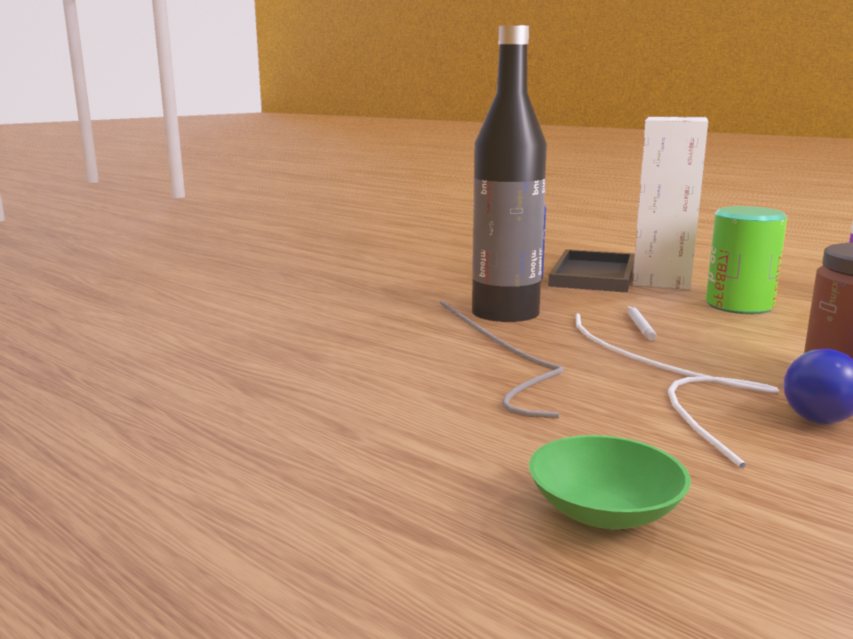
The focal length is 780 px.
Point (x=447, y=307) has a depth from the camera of 88.0 centimeters.
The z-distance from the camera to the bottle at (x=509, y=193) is 79.7 centimeters.
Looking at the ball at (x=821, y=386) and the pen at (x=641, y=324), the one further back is the pen.
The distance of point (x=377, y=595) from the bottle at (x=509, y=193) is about 49.4 centimeters.
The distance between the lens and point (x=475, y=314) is 85.9 centimeters.
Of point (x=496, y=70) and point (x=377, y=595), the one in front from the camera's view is point (x=377, y=595).
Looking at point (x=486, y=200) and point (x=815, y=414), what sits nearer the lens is point (x=815, y=414).
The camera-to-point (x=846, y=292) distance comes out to 61.7 centimeters.
